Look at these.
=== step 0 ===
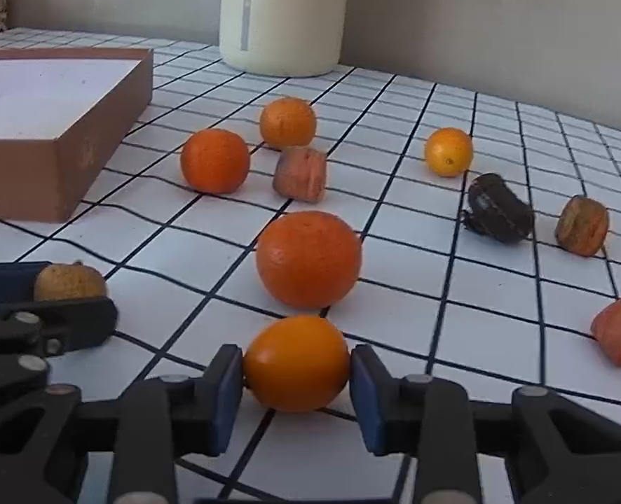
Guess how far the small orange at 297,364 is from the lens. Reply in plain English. 13.5 cm.
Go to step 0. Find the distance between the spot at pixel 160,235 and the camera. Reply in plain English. I'd estimate 25.4 cm.
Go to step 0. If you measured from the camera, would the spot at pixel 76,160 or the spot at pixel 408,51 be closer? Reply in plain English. The nearer one is the spot at pixel 76,160.
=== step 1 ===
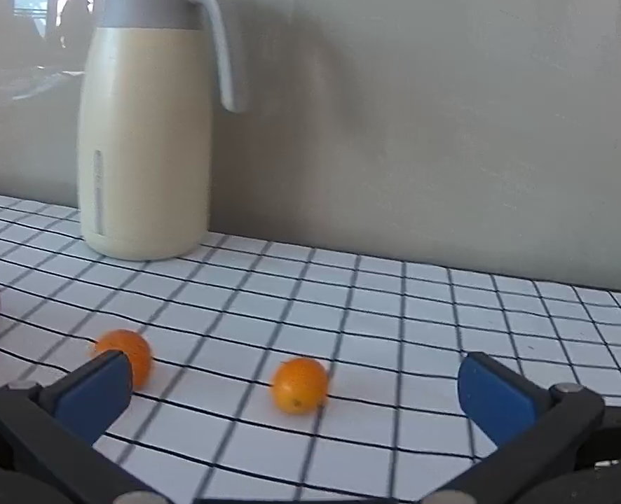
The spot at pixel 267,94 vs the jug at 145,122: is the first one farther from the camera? yes
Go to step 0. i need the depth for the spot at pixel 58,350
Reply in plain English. Around 15.6 cm.
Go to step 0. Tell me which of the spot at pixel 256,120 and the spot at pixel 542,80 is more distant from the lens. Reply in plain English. It would be the spot at pixel 542,80.
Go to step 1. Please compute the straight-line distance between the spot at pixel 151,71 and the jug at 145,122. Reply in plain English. Approximately 4.6 cm.
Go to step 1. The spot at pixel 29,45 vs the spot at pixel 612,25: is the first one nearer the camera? no
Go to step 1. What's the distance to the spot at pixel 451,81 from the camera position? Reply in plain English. The spot at pixel 451,81 sits about 50.6 cm away.
